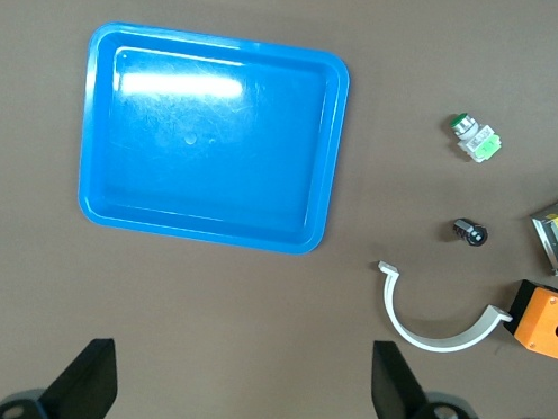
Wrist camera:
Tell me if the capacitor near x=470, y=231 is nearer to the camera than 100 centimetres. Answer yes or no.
Yes.

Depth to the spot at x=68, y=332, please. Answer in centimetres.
64.4 centimetres.

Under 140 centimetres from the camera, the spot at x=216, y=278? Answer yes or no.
Yes.

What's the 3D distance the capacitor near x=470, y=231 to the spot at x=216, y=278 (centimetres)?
34.8 centimetres.

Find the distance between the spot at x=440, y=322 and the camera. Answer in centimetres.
63.3 centimetres.

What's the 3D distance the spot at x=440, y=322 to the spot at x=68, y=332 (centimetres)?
54.7 centimetres.

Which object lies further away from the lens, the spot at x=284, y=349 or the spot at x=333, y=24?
The spot at x=284, y=349.

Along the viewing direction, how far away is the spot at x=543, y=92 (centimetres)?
57.0 centimetres.

